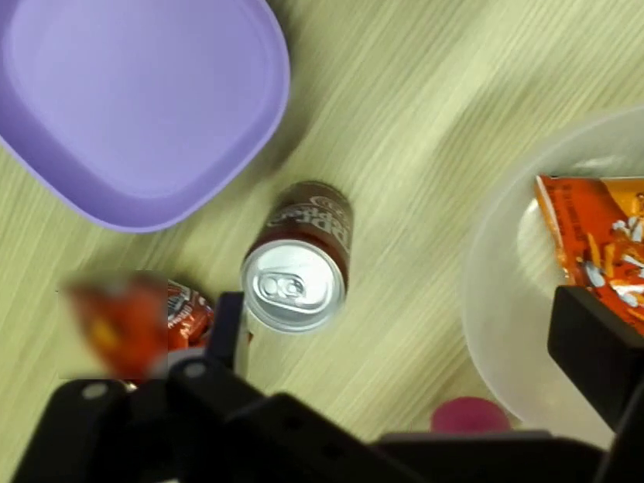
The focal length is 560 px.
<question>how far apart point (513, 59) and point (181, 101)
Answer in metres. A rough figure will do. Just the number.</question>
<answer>0.20</answer>
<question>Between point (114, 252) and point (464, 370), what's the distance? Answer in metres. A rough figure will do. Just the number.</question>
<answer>0.27</answer>
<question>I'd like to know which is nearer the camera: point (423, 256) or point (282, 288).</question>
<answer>point (282, 288)</answer>
